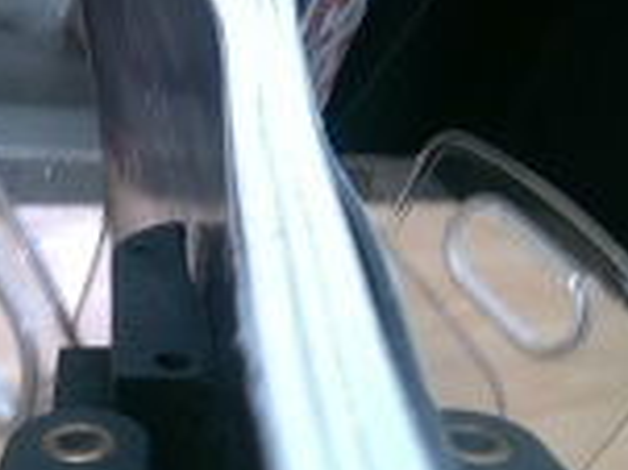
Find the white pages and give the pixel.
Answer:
(326, 376)

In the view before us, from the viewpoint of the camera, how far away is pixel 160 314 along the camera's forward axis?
0.091m

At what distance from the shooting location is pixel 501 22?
1695mm

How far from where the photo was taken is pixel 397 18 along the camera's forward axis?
1.638 meters

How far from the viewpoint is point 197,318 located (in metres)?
0.091

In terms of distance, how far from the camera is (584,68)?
1.638m
